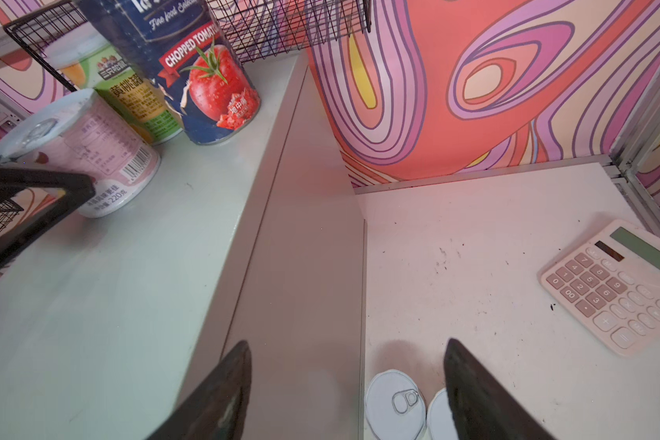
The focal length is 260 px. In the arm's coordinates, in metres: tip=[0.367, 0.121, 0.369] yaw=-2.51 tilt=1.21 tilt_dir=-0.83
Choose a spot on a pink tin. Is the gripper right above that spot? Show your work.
Pink tin: pixel (100, 153)
Going straight down, the gripper lands at: (412, 421)
Offset right in the image ≈ -0.173 m
Offset up in the image ≈ 0.131 m
Image right, in the arm's axes = (cos(yaw), sin(yaw)) = (cos(-2.51), sin(-2.51)) = (-0.807, -0.590)
Image up, in the arm's axes = (-sin(yaw), cos(yaw)) = (0.590, -0.807)
Move = offset right * image right + offset up * image up = -0.173 * (-0.807, -0.590) + 0.131 * (0.590, -0.807) = (0.217, -0.004) m
Target = tip + move = (0.367, 0.121) + (0.217, -0.004) = (0.584, 0.117) m
Length of the move = sqrt(0.217^2 + (-0.004)^2) = 0.217 m
Lined up (within 0.02 m)? 0.217 >= 0.02, so no
